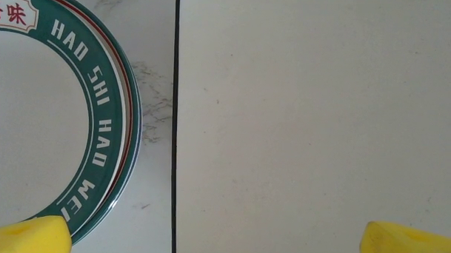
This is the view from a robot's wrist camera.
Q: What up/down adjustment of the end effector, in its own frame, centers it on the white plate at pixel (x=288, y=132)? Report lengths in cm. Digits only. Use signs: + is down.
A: 2.9
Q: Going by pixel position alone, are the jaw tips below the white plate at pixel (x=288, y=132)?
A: yes
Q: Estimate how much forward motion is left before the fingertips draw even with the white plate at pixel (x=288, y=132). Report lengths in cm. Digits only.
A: 13.2
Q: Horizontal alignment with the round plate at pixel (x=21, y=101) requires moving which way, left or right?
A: left
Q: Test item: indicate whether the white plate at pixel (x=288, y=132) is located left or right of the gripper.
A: right
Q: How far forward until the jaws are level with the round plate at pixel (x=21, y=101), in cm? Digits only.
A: 11.6
